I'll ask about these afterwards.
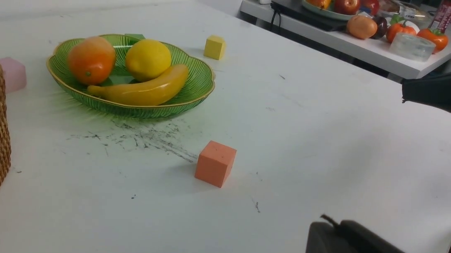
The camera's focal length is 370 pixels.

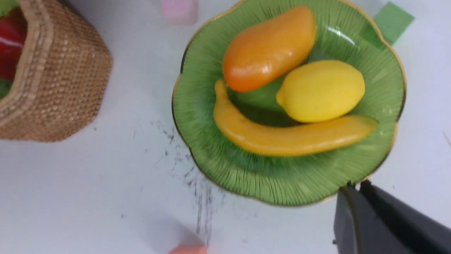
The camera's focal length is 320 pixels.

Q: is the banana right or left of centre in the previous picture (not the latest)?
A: left
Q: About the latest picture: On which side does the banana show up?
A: right
